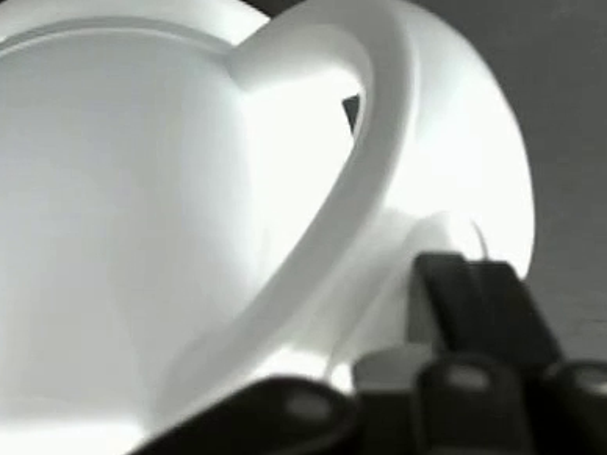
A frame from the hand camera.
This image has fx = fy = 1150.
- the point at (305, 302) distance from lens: 17.7 cm
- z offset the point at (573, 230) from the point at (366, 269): 19.6 cm
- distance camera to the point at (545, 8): 32.7 cm
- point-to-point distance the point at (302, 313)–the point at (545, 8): 18.2 cm
